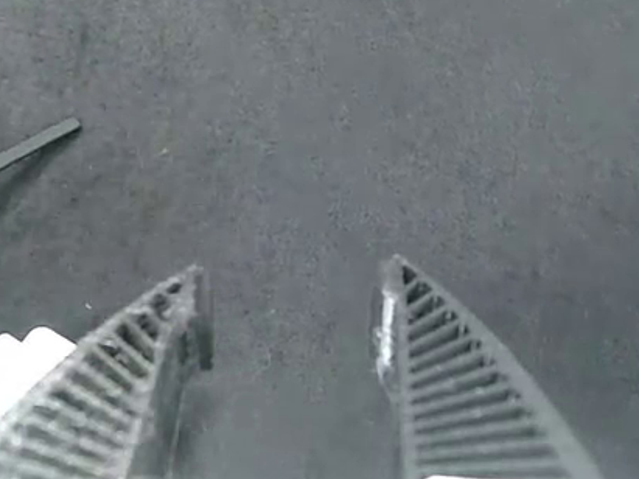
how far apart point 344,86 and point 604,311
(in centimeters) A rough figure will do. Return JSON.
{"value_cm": 11}
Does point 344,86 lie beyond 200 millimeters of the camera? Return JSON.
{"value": true}
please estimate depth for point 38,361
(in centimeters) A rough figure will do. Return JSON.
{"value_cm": 19}
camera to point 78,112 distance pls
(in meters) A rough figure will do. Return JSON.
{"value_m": 0.23}
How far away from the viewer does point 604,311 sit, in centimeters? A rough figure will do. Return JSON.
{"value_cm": 24}
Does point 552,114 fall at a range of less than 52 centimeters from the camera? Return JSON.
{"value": true}
